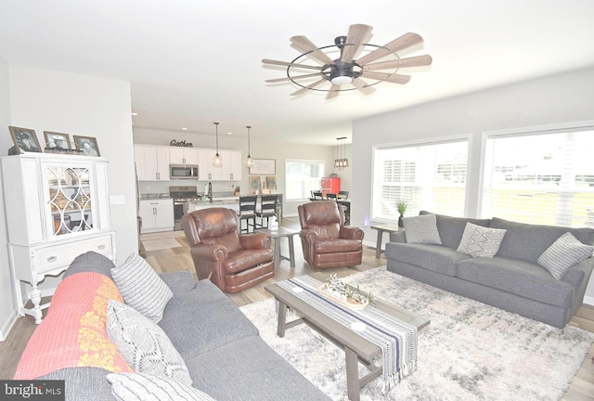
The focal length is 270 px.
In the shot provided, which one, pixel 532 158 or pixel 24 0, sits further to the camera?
pixel 532 158

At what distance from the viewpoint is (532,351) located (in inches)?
88.4

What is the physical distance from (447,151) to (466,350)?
10.5ft

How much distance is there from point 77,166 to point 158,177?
4.19 meters

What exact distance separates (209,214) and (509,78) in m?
4.19

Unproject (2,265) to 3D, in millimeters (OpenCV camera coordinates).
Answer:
(-2808, 615, 2605)

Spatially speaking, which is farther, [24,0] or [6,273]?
[6,273]

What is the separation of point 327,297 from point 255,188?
22.3ft

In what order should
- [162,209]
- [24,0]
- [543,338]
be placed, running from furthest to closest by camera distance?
1. [162,209]
2. [543,338]
3. [24,0]

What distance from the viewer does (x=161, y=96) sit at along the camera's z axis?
162 inches

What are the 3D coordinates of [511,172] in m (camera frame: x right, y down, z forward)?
(2.97, -0.39, 3.78)

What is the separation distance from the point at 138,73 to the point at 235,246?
7.96ft

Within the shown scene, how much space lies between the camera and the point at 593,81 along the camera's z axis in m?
3.05

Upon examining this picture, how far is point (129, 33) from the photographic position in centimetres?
233

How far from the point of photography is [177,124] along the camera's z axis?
6379mm

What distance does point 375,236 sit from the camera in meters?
5.53

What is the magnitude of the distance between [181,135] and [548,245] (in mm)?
7774

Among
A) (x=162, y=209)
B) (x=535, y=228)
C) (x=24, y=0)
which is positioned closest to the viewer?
(x=24, y=0)

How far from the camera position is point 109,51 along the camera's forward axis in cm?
266

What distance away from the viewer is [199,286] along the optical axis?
2.47 meters

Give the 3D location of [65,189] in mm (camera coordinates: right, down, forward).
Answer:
(-2407, -111, 2842)

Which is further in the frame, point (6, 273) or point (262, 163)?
point (262, 163)

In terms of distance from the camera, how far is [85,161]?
2961 millimetres
